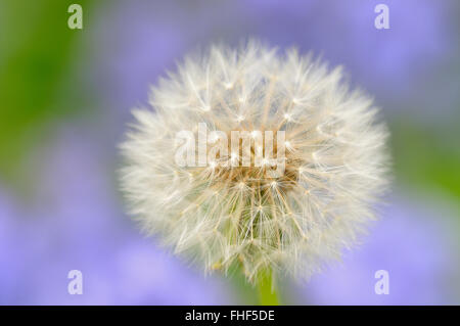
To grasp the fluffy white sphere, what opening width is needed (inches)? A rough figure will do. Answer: Somewhere near 2 in.
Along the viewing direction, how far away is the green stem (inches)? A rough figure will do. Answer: About 5 in from the camera.
